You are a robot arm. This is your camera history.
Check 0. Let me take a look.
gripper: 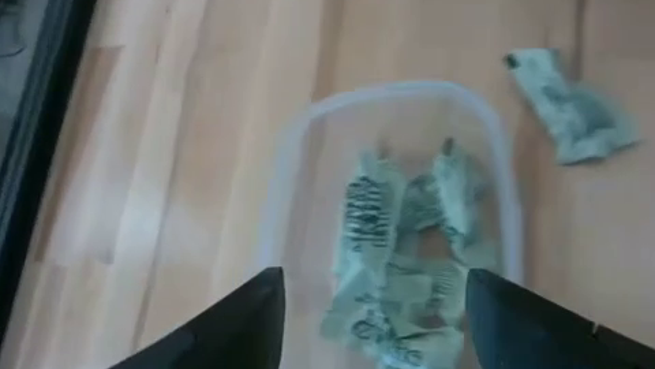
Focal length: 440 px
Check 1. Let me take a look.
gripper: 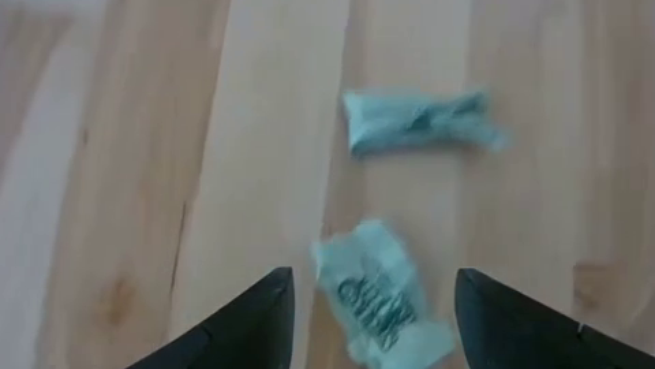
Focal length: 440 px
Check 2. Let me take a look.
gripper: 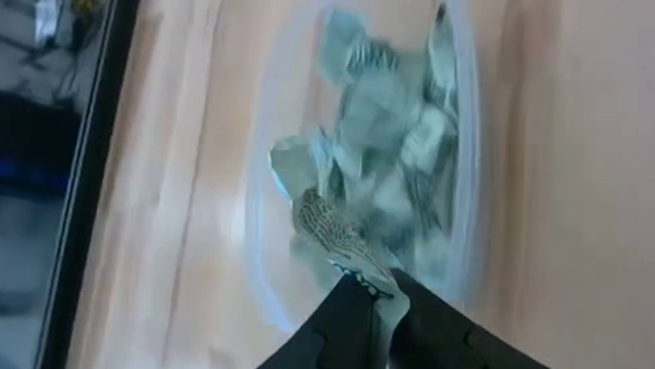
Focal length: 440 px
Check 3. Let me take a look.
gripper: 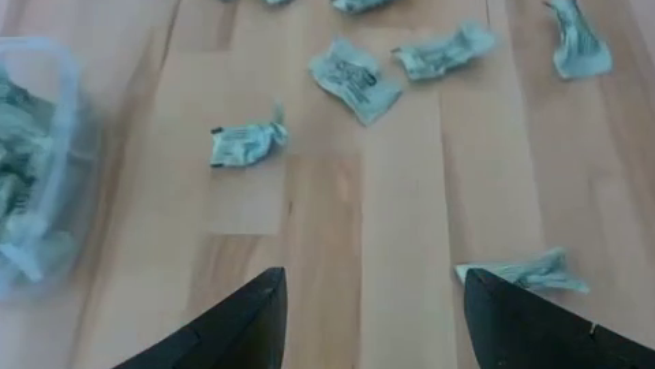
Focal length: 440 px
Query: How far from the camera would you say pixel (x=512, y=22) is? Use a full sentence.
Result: The distance between the camera and pixel (x=512, y=22) comes out to 27.5 cm.
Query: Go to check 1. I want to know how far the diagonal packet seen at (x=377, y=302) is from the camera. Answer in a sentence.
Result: The diagonal packet seen at (x=377, y=302) sits 13.8 cm from the camera.
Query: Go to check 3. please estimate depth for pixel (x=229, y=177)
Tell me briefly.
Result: The z-distance from the camera to pixel (x=229, y=177) is 24.8 cm.
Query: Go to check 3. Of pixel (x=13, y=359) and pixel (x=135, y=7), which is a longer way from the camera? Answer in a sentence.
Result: Looking at pixel (x=13, y=359) and pixel (x=135, y=7), the one further back is pixel (x=135, y=7).
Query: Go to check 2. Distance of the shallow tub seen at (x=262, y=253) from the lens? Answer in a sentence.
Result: Seen from the camera, the shallow tub seen at (x=262, y=253) lies at a depth of 24.8 cm.
